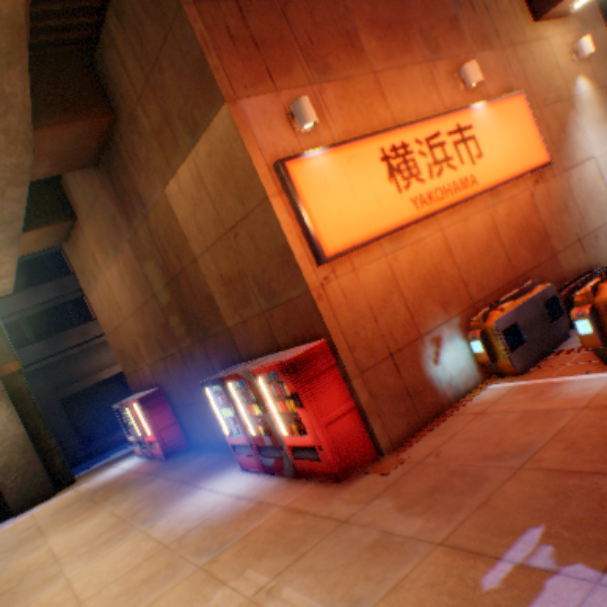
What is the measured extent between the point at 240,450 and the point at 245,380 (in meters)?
1.90

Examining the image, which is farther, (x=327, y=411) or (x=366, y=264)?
(x=366, y=264)

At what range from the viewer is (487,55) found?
11.6m

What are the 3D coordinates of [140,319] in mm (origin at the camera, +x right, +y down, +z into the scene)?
(-4685, 485, 13898)

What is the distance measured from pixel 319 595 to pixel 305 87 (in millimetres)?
7391

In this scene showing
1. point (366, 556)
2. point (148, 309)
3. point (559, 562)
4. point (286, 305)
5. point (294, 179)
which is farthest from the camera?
point (148, 309)

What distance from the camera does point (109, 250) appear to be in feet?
45.2

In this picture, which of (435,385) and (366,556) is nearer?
(366,556)

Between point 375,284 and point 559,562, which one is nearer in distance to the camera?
point 559,562

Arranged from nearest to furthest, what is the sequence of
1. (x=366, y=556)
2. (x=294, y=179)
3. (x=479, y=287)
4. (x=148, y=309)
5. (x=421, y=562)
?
(x=421, y=562), (x=366, y=556), (x=294, y=179), (x=479, y=287), (x=148, y=309)

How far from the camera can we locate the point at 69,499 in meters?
14.5

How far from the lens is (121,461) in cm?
1721

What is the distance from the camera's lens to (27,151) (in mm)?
8166

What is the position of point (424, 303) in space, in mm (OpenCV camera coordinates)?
(2022, 50, 8920)

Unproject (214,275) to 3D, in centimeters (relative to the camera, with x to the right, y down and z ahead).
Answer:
(-178, -51, 974)

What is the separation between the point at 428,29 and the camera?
10.7m

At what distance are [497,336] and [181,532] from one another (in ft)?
20.6

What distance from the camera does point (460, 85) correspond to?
35.3 feet

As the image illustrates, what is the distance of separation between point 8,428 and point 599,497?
17295 millimetres

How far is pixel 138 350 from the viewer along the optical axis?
1508 cm

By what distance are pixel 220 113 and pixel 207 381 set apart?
4.84 meters

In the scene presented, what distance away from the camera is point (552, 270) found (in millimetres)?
11205

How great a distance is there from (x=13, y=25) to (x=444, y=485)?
25.8 feet
